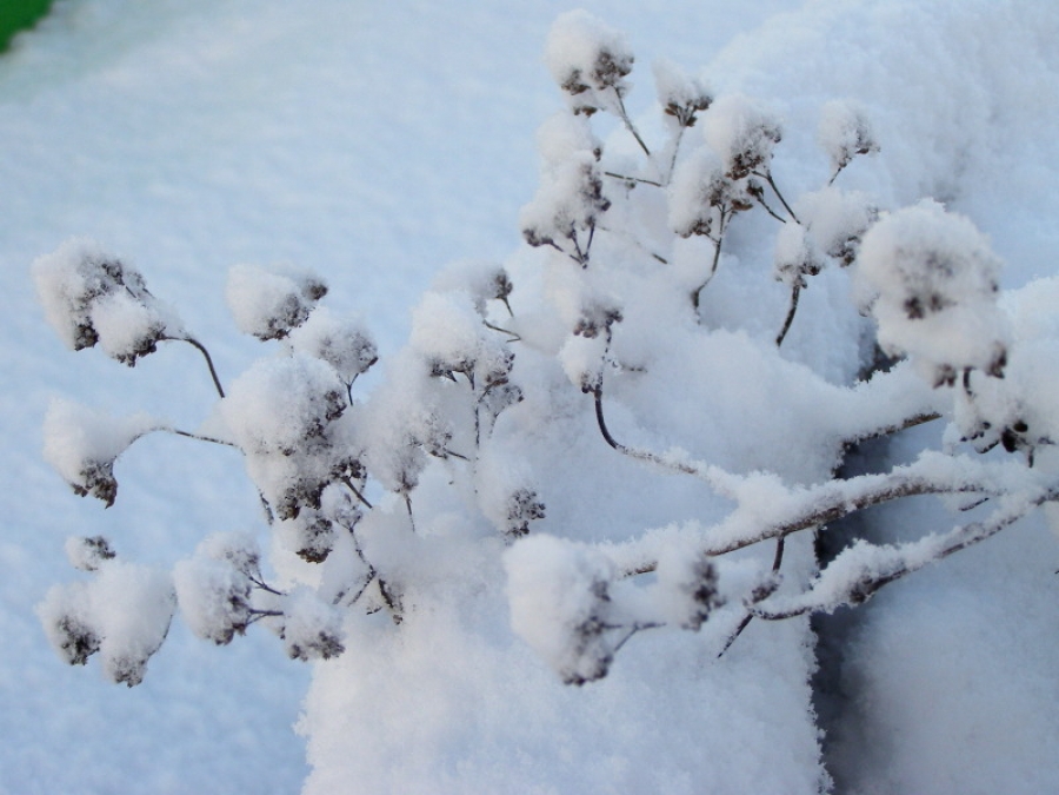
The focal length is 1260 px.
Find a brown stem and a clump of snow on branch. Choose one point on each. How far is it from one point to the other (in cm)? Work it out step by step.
Brown stem: at (790, 313), depth ~ 28.4 cm
Clump of snow on branch: at (936, 292), depth ~ 18.2 cm
Difference in the image plane ~ 0.4 cm
Depth difference = 28.4 - 18.2 = 10.2 cm
Distance = sqrt(difference in the image plane**2 + depth difference**2) = sqrt(0.4**2 + 10.2**2) = 10.2 cm
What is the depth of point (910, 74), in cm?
35.2
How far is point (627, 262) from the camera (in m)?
0.316
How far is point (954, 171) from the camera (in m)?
0.365
